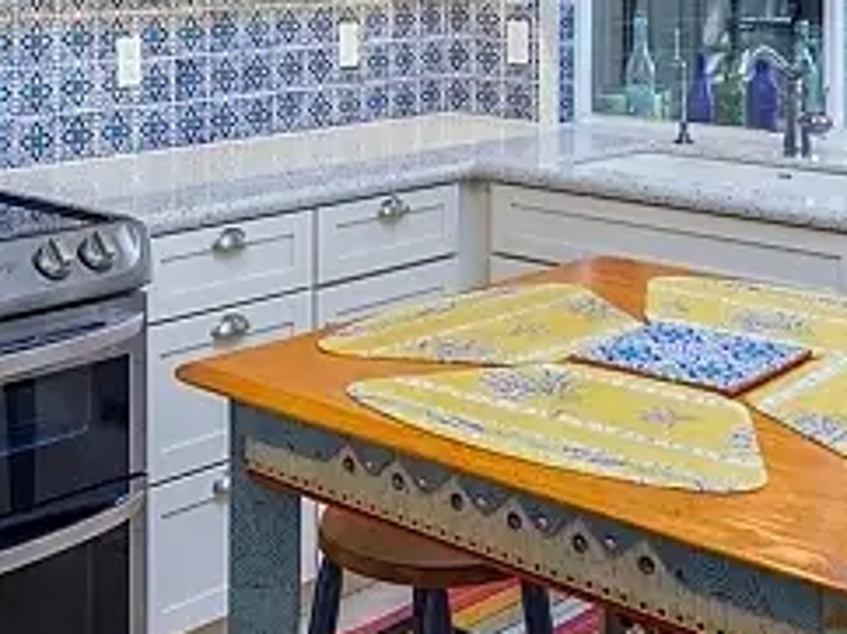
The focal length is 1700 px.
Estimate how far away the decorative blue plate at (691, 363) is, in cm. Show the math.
Edge pixels: (572, 357), (809, 353)
Actual size: about 30.8 cm
Size in the image = sqrt((809 - 572)^2 + (357 - 353)^2) = 237 px
Depth = focal length * actual size / size in the image = 1700 * 30.8 / 237 = 220.9 cm
